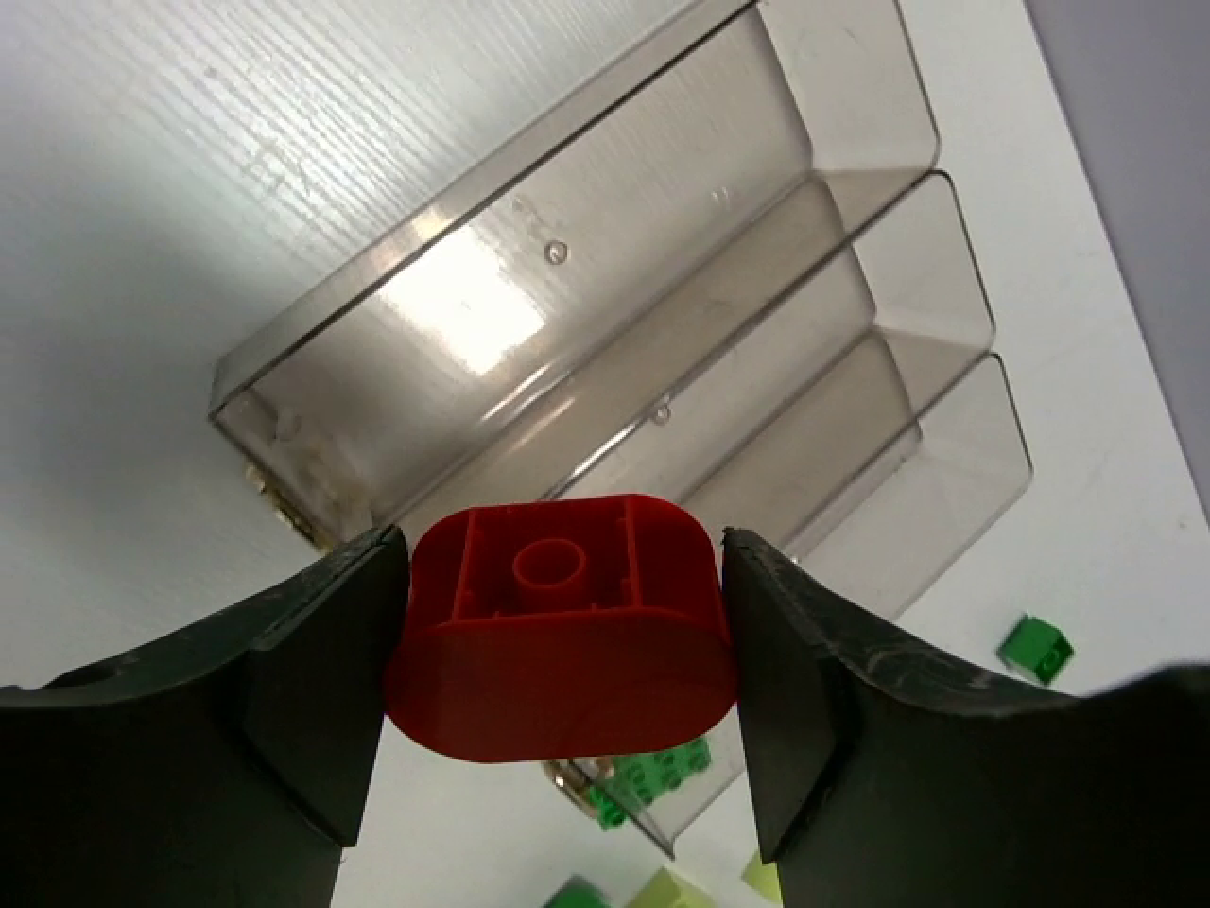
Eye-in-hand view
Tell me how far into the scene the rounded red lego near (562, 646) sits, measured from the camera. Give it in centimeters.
12.1 centimeters

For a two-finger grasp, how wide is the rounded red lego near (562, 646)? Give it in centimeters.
5.5 centimeters

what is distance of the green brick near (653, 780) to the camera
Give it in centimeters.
30.7 centimeters

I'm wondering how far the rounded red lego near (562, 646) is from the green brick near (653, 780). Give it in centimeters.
21.5 centimeters

